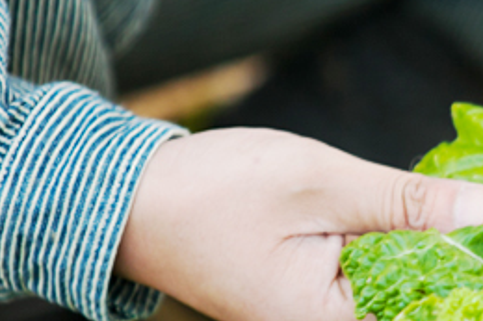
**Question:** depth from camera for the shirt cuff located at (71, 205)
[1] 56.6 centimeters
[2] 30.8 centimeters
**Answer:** 1

